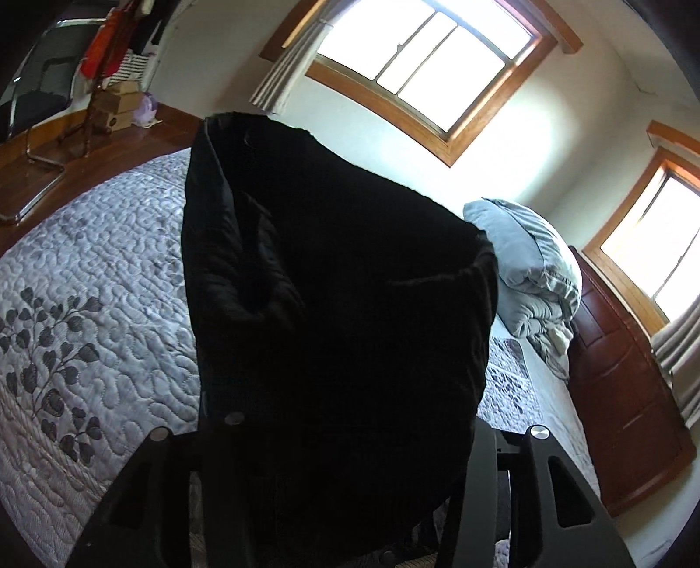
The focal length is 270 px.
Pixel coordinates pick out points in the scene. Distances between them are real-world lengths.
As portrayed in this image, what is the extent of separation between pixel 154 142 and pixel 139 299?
75.40 inches

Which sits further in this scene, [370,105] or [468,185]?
[468,185]

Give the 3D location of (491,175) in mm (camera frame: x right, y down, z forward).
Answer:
(1138, -987, 1797)

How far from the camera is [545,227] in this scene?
3.456ft

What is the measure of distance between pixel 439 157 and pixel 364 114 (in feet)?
2.112

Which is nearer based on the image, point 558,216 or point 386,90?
point 386,90

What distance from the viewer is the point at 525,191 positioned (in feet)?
6.013

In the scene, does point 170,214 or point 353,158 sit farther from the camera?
point 353,158

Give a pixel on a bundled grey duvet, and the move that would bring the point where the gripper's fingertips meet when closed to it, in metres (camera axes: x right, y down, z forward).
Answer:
(524, 270), offset (0.735, -0.149, 0.827)

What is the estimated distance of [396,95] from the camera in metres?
1.543

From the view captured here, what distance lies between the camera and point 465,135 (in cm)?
162.6

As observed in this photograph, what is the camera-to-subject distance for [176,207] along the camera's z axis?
15.30 inches

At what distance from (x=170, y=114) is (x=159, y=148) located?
57.4cm

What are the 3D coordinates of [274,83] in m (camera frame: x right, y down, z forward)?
(-0.494, -1.408, 1.298)

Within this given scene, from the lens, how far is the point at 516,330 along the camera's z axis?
98.8cm

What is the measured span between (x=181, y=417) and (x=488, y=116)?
2.309 metres

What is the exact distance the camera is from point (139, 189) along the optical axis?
35.8 centimetres

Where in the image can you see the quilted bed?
(87,306)

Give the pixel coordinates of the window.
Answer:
(428,65)

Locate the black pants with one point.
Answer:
[332, 314]

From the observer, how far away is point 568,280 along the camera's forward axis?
935 millimetres
